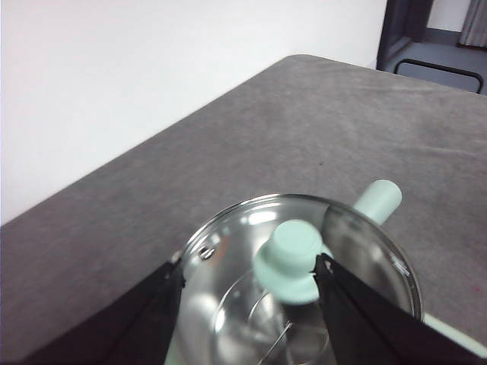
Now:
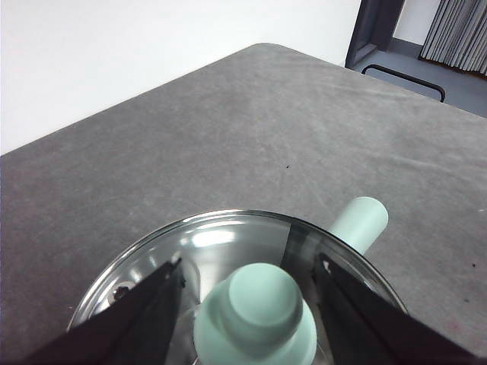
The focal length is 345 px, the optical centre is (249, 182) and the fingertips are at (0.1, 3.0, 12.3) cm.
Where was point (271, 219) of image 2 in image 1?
[304, 200]
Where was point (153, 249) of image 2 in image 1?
[226, 221]
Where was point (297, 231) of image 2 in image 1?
[325, 208]
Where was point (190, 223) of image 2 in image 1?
[247, 205]
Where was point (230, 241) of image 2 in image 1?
[276, 218]
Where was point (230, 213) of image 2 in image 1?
[273, 198]
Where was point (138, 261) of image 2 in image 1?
[216, 229]
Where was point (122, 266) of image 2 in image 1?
[206, 230]
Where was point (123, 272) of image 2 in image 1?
[208, 234]
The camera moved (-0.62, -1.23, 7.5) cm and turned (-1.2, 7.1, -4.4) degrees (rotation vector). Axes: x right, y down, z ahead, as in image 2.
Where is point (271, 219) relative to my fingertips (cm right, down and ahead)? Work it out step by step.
In image 1: (304, 200)
Lens distortion: small
With the camera's turn undone = (304, 200) rotated by (1.2, -7.1, 4.4) degrees = (260, 195)
Parallax in y = 195 − 219 = -24 px
Pixels from centre = 195 − 182 = 13 px
Depth = (focal length × move down − pixels from centre × move ahead) / parallax = (345 × (-1.23) − 13 × 7.5) / (-24) = (-424.35 − 97.5) / (-24) = -521.85 / (-24) = 21.7 cm
Right of the camera = (x − centre x) × depth / focal length = (271 − 249) × 21.7 / 345 = 1.4 cm
Down from the camera = (y − centre y) × depth / focal length = (219 − 182) × 21.7 / 345 = 2.3 cm
Offset = (right, down, depth) − fingertips = (1.4, 2.3, 21.7) − (0.1, 3.0, 12.3) = (1.3, -0.7, 9.4) cm
Between the fingers? no
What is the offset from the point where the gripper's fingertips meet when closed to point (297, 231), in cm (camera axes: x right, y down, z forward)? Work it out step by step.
In image 1: (325, 208)
Lens distortion: small
With the camera's turn undone = (325, 208) rotated by (1.2, -7.1, 4.4) degrees = (279, 204)
Parallax in y = 204 − 231 = -27 px
Pixels from centre = 204 − 182 = 22 px
Depth = (focal length × move down − pixels from centre × move ahead) / parallax = (345 × (-1.23) − 22 × 7.5) / (-27) = (-424.35 − 165) / (-27) = -589.35 / (-27) = 21.8 cm
Right of the camera = (x − centre x) × depth / focal length = (297 − 249) × 21.8 / 345 = 3.0 cm
Down from the camera = (y − centre y) × depth / focal length = (231 − 182) × 21.8 / 345 = 3.1 cm
Offset = (right, down, depth) − fingertips = (3.0, 3.1, 21.8) − (0.1, 3.0, 12.3) = (2.9, 0.1, 9.5) cm
Between the fingers? no
